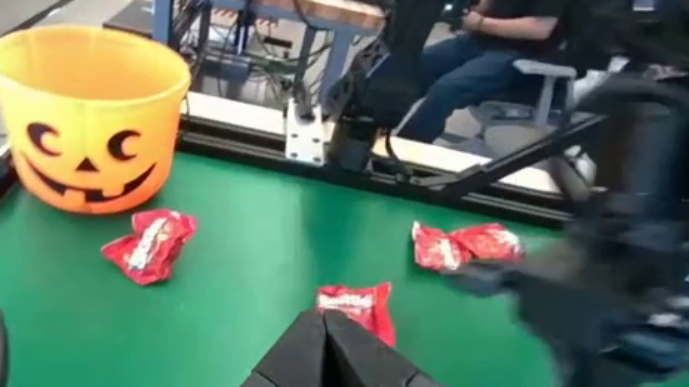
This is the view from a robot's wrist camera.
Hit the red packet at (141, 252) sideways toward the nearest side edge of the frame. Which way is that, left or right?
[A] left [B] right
A
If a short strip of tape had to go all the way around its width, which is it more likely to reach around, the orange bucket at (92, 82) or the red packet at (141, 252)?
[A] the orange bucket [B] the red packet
B
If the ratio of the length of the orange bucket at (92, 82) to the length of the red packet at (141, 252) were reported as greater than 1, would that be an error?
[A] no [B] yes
A
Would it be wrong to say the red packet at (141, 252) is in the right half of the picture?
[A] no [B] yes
B
